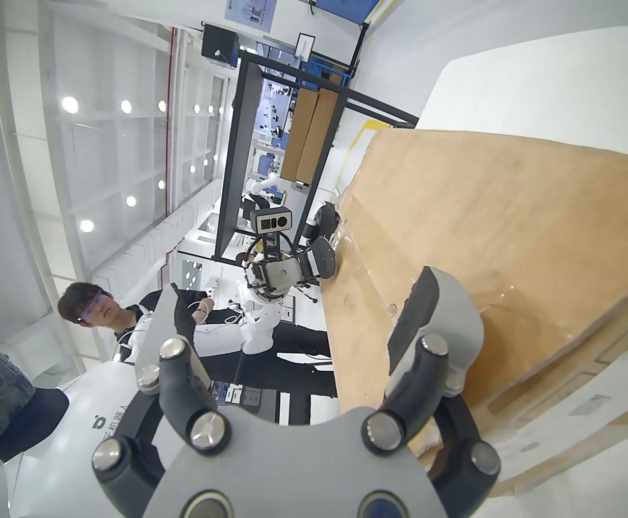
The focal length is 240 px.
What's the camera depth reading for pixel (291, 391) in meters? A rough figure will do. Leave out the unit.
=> 0.90
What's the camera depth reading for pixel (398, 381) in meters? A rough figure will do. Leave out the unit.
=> 0.07
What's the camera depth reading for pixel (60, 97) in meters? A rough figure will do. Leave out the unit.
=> 2.52
